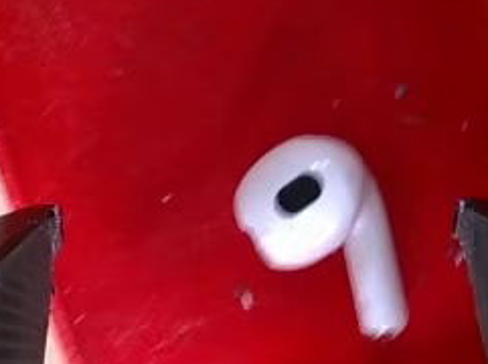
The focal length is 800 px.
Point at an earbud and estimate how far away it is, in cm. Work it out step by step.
Pixel: (306, 203)
Edge pixels: (272, 152), (398, 331)
Span in pixels = √((398 - 272)² + (331 - 152)²) = 219 px
Physical span ≈ 3.4 cm
Depth = focal length × physical span / span in pixels = 800 × 3.4 / 219 = 12.4 cm
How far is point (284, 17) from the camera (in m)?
0.122
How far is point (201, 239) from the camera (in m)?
0.128
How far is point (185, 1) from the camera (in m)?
0.122
